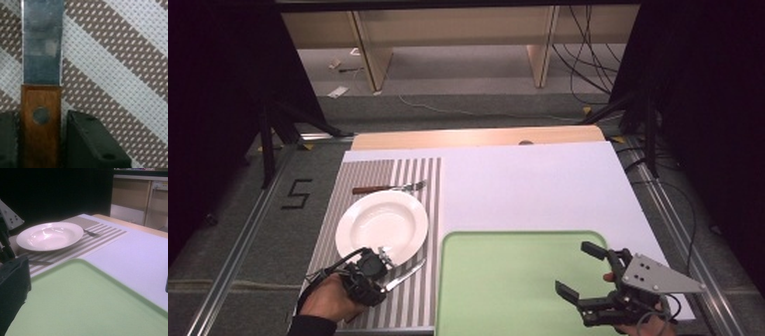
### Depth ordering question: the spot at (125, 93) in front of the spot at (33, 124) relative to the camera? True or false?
false

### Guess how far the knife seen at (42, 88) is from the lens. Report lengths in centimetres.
9.3

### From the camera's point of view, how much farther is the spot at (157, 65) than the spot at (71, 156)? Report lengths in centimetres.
2.7

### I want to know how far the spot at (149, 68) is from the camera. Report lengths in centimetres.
11.5

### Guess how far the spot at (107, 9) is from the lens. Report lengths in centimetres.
11.1

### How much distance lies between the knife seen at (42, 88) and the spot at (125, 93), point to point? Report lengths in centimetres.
3.4

